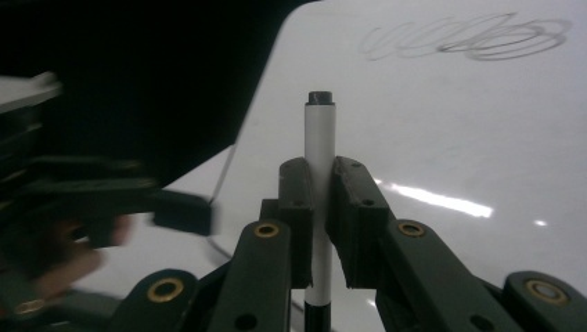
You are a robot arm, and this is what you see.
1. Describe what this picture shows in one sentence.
A dark gripper holds a white marker upright in front of a glossy white surface with grey scribbles, while another dark mechanical device and part of a hand appear blurred on the left.
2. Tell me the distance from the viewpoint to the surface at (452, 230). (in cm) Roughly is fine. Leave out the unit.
19
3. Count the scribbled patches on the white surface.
There is one scribbled patch.
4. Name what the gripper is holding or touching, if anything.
The gripper is holding a white marker with dark ends.
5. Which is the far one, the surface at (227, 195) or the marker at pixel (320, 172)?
surface at (227, 195)
